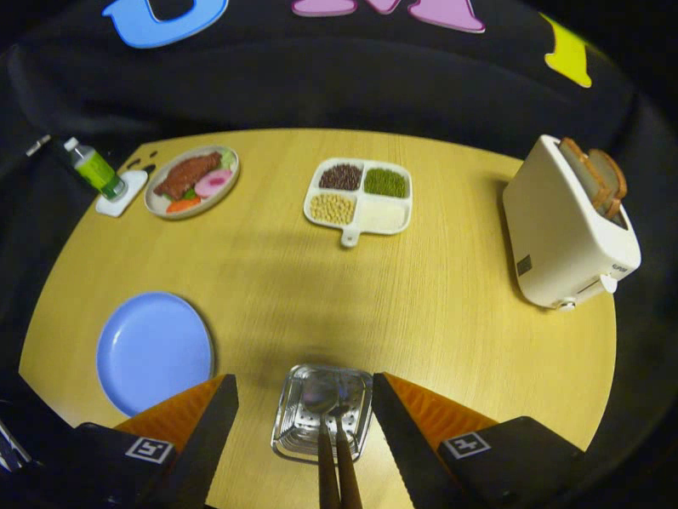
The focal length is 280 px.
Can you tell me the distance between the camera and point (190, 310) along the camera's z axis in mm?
324

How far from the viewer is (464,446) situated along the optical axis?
0.205 ft

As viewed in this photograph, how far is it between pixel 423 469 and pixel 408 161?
528 mm

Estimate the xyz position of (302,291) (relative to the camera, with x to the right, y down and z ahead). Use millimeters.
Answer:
(-47, 55, 357)

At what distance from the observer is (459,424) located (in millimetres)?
84

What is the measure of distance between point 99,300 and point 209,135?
533mm

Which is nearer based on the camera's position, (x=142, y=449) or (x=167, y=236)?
(x=142, y=449)

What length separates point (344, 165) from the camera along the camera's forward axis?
47.6 centimetres

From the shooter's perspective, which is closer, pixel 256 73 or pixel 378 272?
pixel 378 272

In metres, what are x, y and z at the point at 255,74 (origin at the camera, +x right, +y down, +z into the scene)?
(-0.161, -0.453, 0.463)

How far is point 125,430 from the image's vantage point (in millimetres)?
60

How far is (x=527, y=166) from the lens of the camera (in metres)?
0.31

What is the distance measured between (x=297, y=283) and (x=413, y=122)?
1.594ft

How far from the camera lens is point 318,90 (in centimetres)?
50.3

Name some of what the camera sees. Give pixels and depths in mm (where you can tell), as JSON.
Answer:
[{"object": "white toaster", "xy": [566, 235]}, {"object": "wire cutlery holder", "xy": [298, 424]}, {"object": "green bottle", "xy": [95, 169], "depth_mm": 399}, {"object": "fork", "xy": [347, 469]}, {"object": "blue plate", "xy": [154, 351], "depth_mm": 304}]

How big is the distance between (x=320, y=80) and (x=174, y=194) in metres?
0.40

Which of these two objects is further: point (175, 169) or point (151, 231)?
point (175, 169)

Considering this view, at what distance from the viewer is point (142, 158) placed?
600 millimetres
